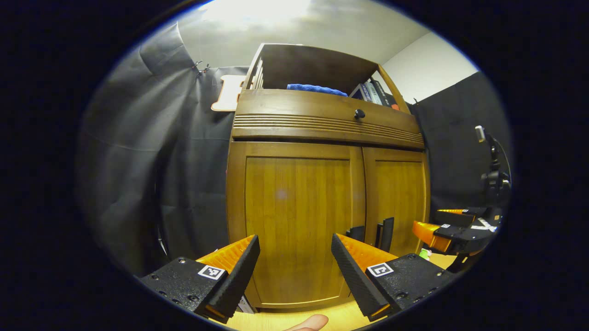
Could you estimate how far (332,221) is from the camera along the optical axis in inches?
9.94

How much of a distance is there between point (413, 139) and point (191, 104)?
952mm

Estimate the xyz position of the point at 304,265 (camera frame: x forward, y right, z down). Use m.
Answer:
(0.227, 0.022, 0.218)

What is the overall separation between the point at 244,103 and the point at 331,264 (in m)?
0.423

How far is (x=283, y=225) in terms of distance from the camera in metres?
0.237

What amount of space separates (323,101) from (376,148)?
16.9 centimetres

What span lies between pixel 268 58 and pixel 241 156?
1.825 feet

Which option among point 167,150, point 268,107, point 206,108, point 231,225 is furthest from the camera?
point 206,108

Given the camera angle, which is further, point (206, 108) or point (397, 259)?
point (206, 108)

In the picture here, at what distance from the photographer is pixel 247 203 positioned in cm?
23.4

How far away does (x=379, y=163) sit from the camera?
28.3 cm

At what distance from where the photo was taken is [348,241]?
123mm

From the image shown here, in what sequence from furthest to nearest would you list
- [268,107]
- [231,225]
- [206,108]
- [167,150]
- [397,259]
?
[206,108] → [167,150] → [268,107] → [231,225] → [397,259]

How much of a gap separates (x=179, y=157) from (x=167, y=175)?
111mm

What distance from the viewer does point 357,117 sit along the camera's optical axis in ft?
0.949

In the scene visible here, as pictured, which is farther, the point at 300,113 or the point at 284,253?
the point at 300,113

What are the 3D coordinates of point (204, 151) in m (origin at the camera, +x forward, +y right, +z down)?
(0.571, -0.398, -0.087)

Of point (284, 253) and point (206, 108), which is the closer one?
point (284, 253)

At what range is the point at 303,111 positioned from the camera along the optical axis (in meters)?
0.281

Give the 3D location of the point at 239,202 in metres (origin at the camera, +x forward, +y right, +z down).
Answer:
(0.229, -0.091, 0.066)

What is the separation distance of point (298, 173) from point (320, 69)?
1.991ft

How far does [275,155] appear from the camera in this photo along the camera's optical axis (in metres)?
0.255

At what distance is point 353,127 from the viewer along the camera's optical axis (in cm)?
28.8
